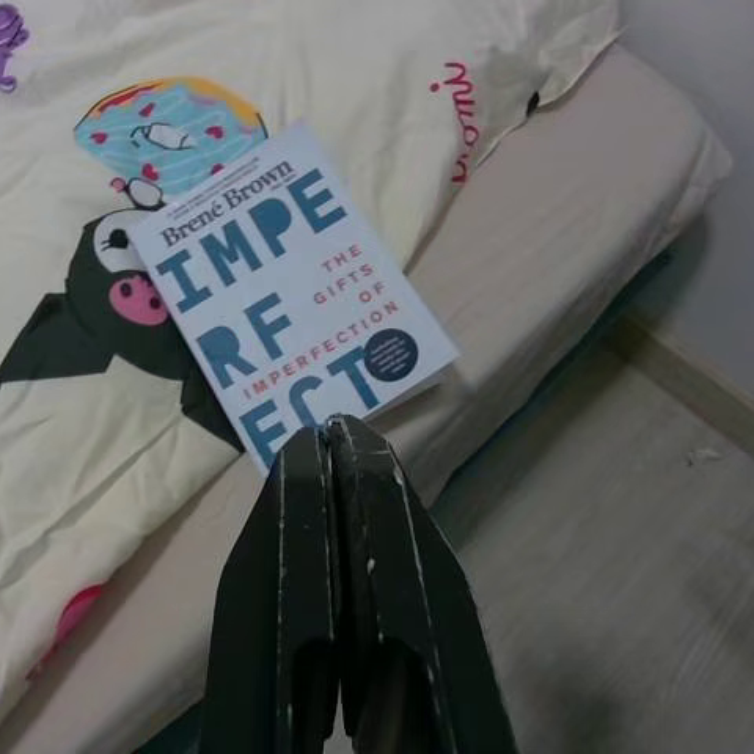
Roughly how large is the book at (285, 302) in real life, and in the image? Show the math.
Real size ≈ 14.0 cm
Edge pixels: (197, 359), (380, 242)
Size in pixels = √((380 - 197)² + (359 - 242)²) = 217 px
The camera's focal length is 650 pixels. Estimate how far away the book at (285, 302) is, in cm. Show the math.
Depth = focal length · real size / size in pixels = 650 · 14.0 / 217 = 41.9 cm
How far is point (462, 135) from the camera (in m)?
0.500
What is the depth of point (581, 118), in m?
0.563
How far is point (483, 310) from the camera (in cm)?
47.7
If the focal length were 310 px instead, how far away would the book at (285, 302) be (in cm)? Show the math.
Depth = focal length · real size / size in pixels = 310 · 14.0 / 217 = 20.0 cm
